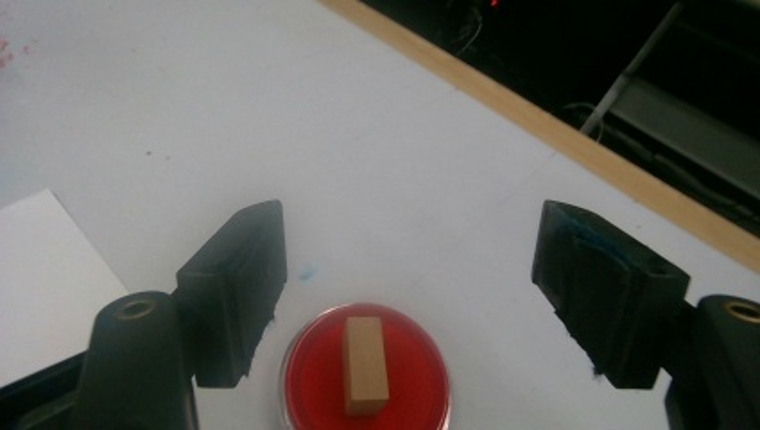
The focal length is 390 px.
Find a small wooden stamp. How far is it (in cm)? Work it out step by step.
Position in the image: (364, 366)
Endpoints: (345, 365), (386, 365)
Size in the image = 386 - 345 = 41 px
True size ≈ 1.7 cm
Distance from the camera = focal length × true size / size in the image = 390 × 1.7 / 41 = 16.2 cm
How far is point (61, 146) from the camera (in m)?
0.248
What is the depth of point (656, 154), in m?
1.433
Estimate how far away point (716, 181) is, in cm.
136.2
